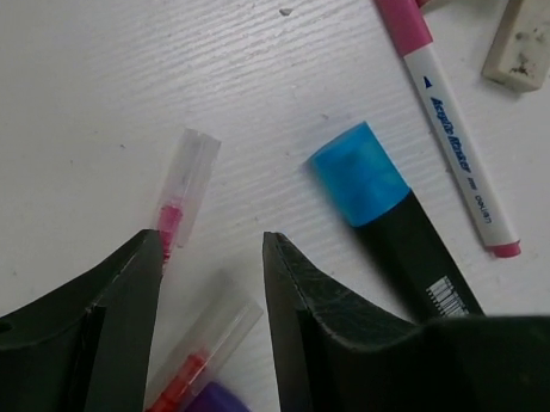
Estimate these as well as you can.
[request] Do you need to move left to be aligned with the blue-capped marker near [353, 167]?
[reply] no
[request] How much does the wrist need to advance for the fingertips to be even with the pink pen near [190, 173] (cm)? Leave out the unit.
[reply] 3.9
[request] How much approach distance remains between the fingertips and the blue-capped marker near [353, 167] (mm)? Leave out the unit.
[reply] 35
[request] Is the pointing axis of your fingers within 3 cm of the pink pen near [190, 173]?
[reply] yes
